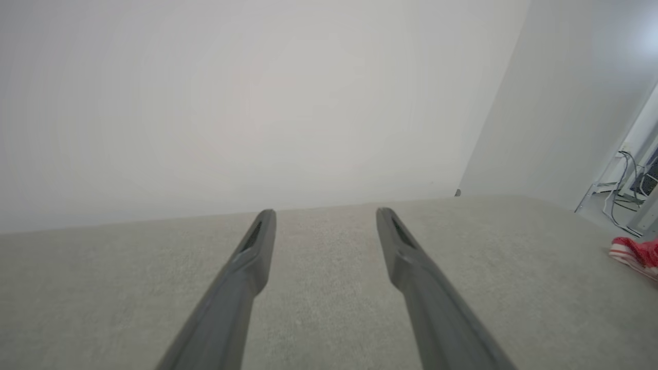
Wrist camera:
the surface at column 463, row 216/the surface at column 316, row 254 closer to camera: The surface at column 316, row 254.
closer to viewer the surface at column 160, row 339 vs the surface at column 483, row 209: The surface at column 160, row 339.
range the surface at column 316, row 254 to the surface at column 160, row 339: 6.0 in.
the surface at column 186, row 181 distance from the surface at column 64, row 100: 7.6 in.
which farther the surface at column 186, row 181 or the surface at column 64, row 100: The surface at column 186, row 181.
